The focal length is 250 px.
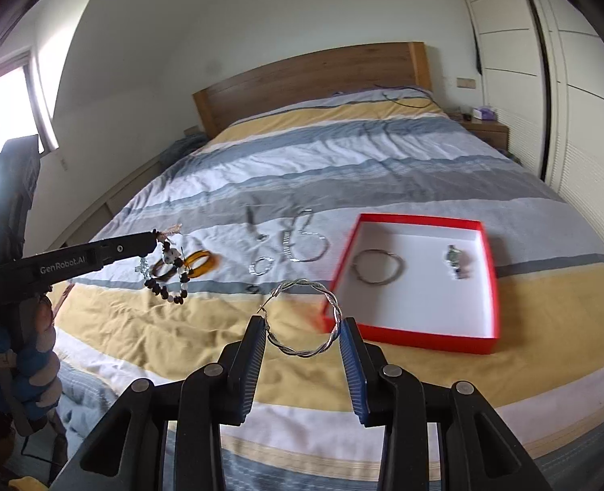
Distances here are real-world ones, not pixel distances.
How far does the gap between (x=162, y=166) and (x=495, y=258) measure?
2.31 metres

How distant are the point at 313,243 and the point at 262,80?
1.73 m

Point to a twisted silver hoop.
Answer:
[305, 320]

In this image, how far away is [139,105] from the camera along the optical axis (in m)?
1.57

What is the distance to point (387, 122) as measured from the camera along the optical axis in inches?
41.30

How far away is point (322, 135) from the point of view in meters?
1.02

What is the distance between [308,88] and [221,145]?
0.77 meters

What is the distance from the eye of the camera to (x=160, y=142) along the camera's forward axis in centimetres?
186.1

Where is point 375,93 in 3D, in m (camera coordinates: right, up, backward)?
(0.460, 0.970, -1.318)

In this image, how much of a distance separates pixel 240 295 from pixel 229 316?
4.2cm

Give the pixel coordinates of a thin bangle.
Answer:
(380, 267)

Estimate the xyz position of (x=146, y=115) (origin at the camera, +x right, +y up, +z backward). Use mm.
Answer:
(-1381, 1186, -1680)

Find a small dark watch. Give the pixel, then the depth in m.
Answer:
(455, 261), 0.306 m

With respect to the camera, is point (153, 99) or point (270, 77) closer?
point (270, 77)

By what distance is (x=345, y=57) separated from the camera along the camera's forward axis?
137.4cm

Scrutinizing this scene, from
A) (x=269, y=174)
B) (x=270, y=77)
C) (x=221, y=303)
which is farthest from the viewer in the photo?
(x=270, y=77)

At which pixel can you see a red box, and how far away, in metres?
(417, 220), 0.359 metres

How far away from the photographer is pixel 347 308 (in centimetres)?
30.5

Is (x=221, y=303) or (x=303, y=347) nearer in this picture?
(x=303, y=347)

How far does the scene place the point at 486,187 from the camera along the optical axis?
0.42 metres

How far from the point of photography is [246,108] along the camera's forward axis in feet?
5.66
